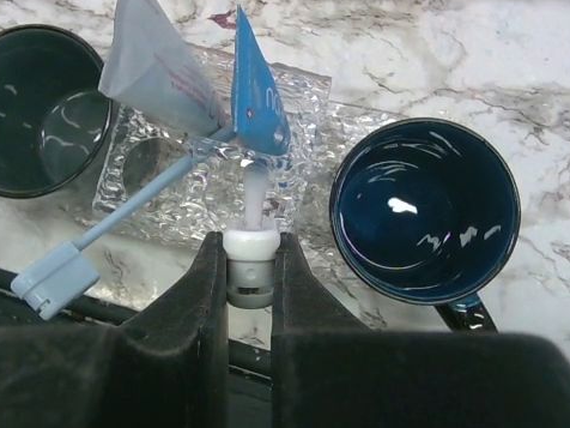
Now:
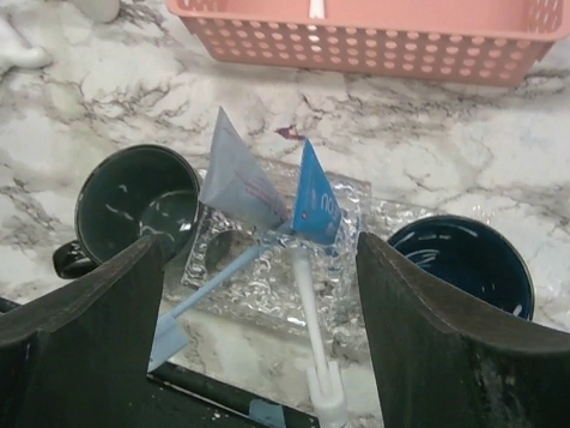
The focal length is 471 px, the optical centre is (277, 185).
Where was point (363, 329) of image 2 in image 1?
[313, 251]
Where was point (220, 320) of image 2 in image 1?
[149, 247]
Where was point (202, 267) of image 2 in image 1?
[120, 186]
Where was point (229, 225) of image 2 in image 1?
[152, 132]
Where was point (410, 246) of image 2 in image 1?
[369, 157]
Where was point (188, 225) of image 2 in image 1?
[100, 134]
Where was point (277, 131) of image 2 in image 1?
[211, 18]
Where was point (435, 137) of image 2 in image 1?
[400, 28]
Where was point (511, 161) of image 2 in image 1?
[485, 58]
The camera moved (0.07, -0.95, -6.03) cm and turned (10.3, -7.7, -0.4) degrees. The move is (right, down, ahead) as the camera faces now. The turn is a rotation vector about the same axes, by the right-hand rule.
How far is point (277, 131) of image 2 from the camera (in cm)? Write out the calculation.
Match in image 1: (211, 18)
Lens distortion: small
With the camera's turn undone = (211, 18) rotated by (-10.3, 7.7, 0.4) degrees = (277, 109)
Shift in y = 109 − 131 = -22 px
Pixels from centre = 109 − 185 = -76 px
Depth = (focal length × move down − pixels from centre × move ahead) / shift = (471 × (-0.95) − (-76) × (-6.03)) / (-22) = (-447.45 − 458.28) / (-22) = -905.73 / (-22) = 41.2 cm
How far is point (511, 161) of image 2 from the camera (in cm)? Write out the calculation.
Match in image 1: (485, 58)
Lens distortion: small
With the camera's turn undone = (485, 58) rotated by (-10.3, 7.7, 0.4) degrees = (558, 142)
Shift in x = 558 − 511 = 47 px
Pixels from centre = 558 − 277 = 281 px
Depth = (focal length × move right − pixels from centre × move ahead) / shift = (471 × 0.07 − 281 × (-6.03)) / 47 = (32.97 − (-1694.43)) / 47 = 1727.4 / 47 = 36.8 cm
